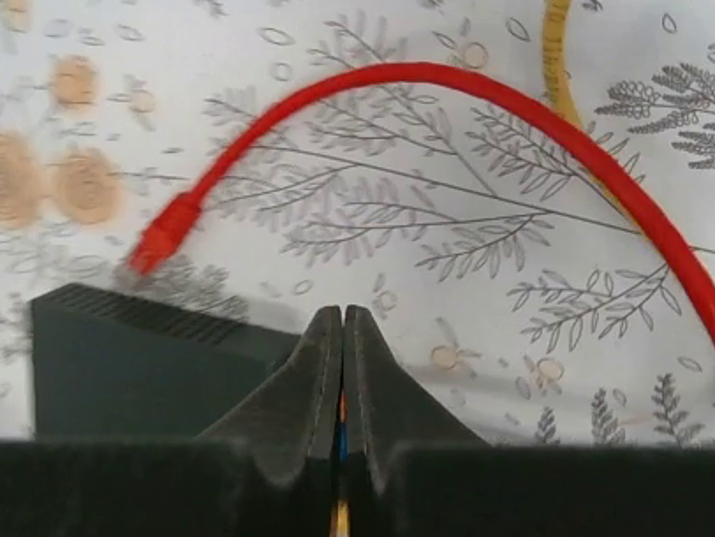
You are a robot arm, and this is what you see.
The spot at pixel (x=120, y=398) and the spot at pixel (x=346, y=384) differ in depth, and the closer of them is the spot at pixel (x=346, y=384).
Between the spot at pixel (x=81, y=124) and the spot at pixel (x=488, y=187), the greater distance from the camera belongs to the spot at pixel (x=81, y=124).
The real-world distance between the spot at pixel (x=66, y=375) and the spot at pixel (x=120, y=398) is approximately 0.025 metres.
The camera sees the spot at pixel (x=99, y=41) at a depth of 0.239 metres.
From the viewpoint of this photo, the spot at pixel (x=53, y=178) is 0.261 metres away.
In camera coordinates, the spot at pixel (x=66, y=375) has a depth of 0.256 metres.
The Euclidean distance from the spot at pixel (x=488, y=187) to the spot at pixel (x=81, y=124) measures 0.150 metres.
